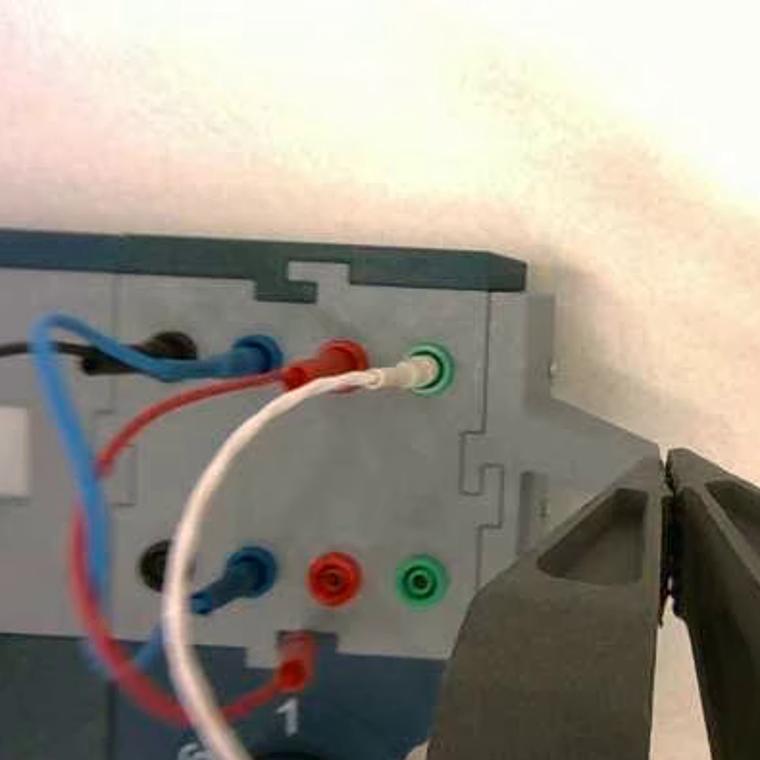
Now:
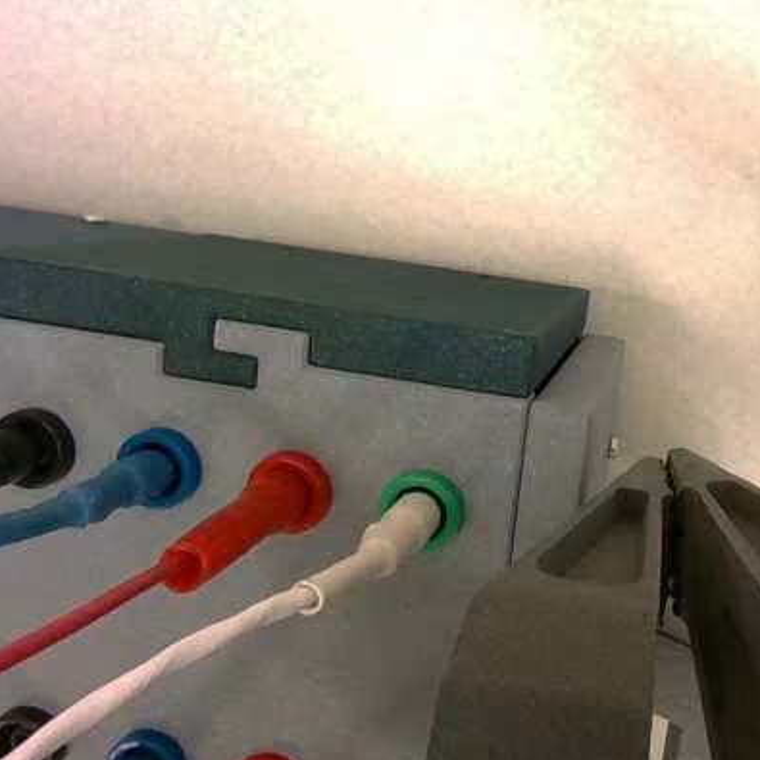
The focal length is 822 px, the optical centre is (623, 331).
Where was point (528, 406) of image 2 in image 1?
[489, 295]
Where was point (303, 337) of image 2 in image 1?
[345, 267]
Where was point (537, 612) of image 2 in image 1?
on the gripper
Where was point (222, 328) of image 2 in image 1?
[292, 266]
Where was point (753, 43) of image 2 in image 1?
[624, 89]
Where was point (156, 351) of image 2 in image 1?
[250, 286]
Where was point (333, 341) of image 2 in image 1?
[365, 267]
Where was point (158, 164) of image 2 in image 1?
[205, 208]
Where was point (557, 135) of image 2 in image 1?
[495, 163]
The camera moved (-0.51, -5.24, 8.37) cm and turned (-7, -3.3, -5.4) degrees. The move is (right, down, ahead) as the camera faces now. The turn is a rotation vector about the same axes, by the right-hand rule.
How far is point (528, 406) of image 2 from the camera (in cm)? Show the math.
Same point in image 1: (489, 295)
Lens distortion: small
Without the rotation = (489, 295) rotated by (7, 3.3, 5.4) degrees = (544, 184)
Disparity in y = 184 - 406 = -222 px
Pixels from centre = 184 - 331 = -147 px
Depth = (focal length * move down - pixels from centre * move ahead) / disparity = (822 * (-5.24) - (-147) * 8.37) / (-222) = (-4307.28 - (-1230.39)) / (-222) = -3076.89 / (-222) = 13.9 cm
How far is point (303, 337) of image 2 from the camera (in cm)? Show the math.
Same point in image 1: (345, 267)
Lens distortion: small
Without the rotation = (345, 267) rotated by (7, 3.3, 5.4) degrees = (404, 143)
Disparity in y = 143 - 337 = -194 px
Pixels from centre = 143 - 331 = -188 px
Depth = (focal length * move down - pixels from centre * move ahead) / disparity = (822 * (-5.24) - (-188) * 8.37) / (-194) = (-4307.28 - (-1573.56)) / (-194) = -2733.72 / (-194) = 14.1 cm
